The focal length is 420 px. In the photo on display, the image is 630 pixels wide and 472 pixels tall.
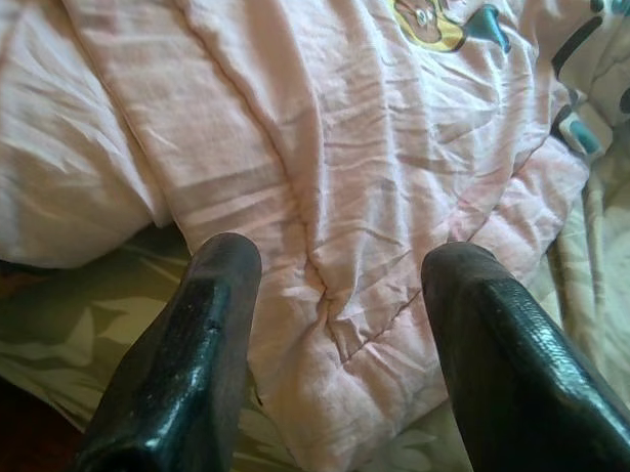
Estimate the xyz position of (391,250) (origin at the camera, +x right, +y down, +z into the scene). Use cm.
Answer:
(4.1, 0.8, 22.1)

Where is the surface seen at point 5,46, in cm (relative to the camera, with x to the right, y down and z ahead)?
(-13.1, -8.0, 17.2)

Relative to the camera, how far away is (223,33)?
0.212m

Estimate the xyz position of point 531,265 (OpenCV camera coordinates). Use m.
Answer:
(0.130, 0.018, 0.248)

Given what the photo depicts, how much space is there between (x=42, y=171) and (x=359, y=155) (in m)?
0.146

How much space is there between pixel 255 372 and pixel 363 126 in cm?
14.1

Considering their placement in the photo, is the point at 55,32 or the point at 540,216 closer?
the point at 55,32

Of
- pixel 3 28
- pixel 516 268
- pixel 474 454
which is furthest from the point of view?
pixel 516 268

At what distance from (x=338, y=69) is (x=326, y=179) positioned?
72 mm

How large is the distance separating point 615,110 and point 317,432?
1.132 ft

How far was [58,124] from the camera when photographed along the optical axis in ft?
0.552

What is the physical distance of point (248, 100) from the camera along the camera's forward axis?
0.202 metres

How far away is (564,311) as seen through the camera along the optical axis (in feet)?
0.804

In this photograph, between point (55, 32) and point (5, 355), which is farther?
point (5, 355)

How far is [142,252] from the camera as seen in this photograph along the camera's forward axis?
8.26 inches

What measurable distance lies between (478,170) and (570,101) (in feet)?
0.437

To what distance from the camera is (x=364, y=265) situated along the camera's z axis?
0.213 m

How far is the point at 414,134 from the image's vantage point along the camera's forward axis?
9.73 inches

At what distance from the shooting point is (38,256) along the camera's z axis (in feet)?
0.557

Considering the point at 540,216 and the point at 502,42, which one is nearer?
the point at 540,216

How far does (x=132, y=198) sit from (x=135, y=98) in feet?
0.154

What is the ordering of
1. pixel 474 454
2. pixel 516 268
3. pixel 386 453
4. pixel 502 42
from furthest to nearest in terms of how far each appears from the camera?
pixel 502 42
pixel 516 268
pixel 386 453
pixel 474 454

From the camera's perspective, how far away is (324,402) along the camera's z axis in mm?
193
